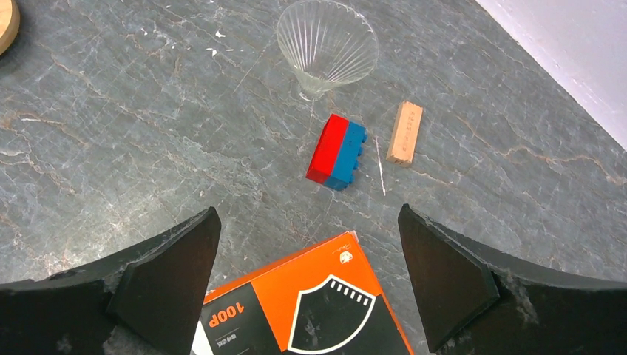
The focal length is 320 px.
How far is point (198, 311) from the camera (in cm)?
12.3
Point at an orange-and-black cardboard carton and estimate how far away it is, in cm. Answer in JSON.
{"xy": [307, 306], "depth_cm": 23.9}
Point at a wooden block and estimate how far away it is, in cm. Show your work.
Pixel: (401, 149)
Opposite edges: (392, 131), (417, 136)
Size in the image = √((417 - 392)² + (136 - 131)²) = 25 px
Real size ≈ 2.8 cm
Depth = focal length × real size / size in the image = 320 × 2.8 / 25 = 35.8 cm
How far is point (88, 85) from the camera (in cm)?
30.7
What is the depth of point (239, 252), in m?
0.293
